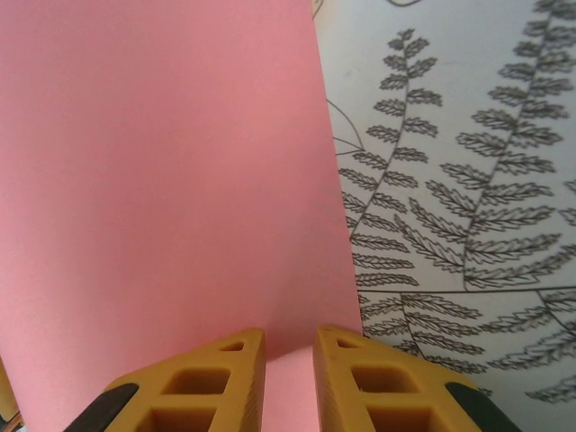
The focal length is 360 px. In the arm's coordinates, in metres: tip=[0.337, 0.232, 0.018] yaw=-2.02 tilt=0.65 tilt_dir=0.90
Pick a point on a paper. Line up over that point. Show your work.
Paper: at (163, 180)
Going straight down, the gripper lands at: (291, 344)
Offset right in the picture ≈ -0.028 m
Offset up in the picture ≈ 0.043 m
Picture right, in the arm's axes = (cos(yaw), sin(yaw)) = (cos(-2.02), sin(-2.02)) = (-0.434, -0.901)
Picture up, in the arm's axes = (-sin(yaw), cos(yaw)) = (0.901, -0.434)
Move = offset right × picture right + offset up × picture up = -0.028 × (-0.434, -0.901) + 0.043 × (0.901, -0.434) = (0.051, 0.007) m
Goal = tip + move = (0.337, 0.232) + (0.051, 0.007) = (0.388, 0.239) m
Length of the move = √(0.051² + 0.007²) = 0.051 m
Lined up already (within 0.02 m)? 0.051 ≥ 0.02, so no
